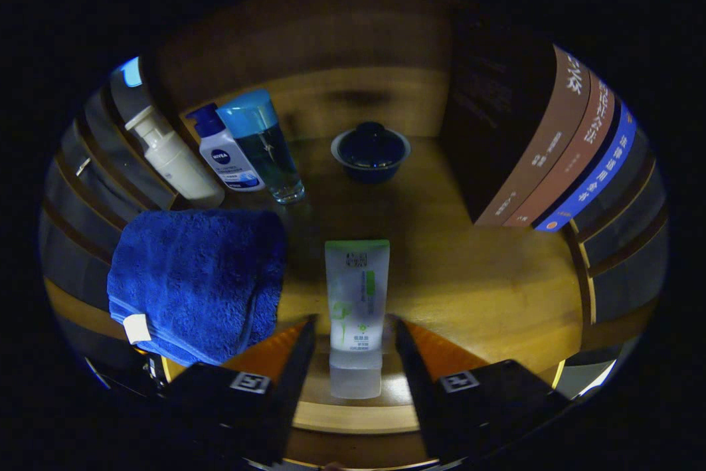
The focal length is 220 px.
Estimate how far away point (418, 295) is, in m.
0.172
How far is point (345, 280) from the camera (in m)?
0.167
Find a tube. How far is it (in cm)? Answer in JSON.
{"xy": [356, 305], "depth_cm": 15.8}
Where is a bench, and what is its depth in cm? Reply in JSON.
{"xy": [458, 272], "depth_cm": 17.6}
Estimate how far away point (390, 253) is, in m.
0.191
